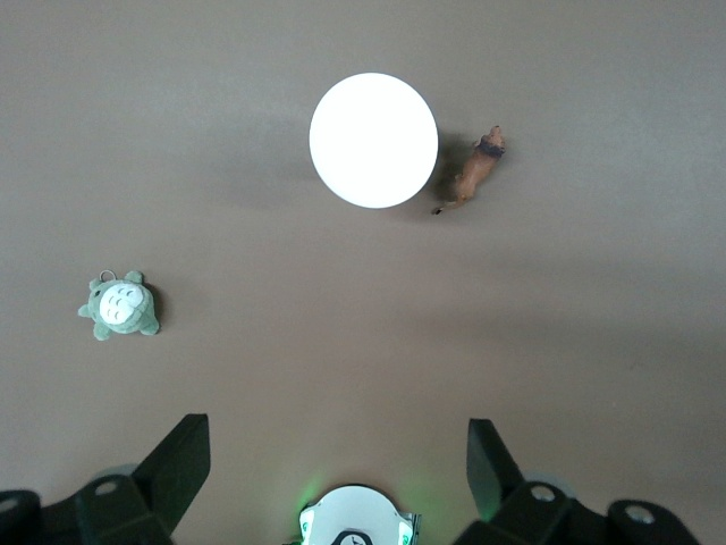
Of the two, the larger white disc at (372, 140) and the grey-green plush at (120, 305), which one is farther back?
the grey-green plush
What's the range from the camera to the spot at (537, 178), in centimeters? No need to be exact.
60cm
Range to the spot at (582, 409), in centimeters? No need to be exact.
67cm
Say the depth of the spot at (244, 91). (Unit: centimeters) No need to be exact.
60cm
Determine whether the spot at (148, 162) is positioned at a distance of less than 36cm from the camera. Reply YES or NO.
NO
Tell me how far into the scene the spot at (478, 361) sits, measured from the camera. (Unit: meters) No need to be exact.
0.66m
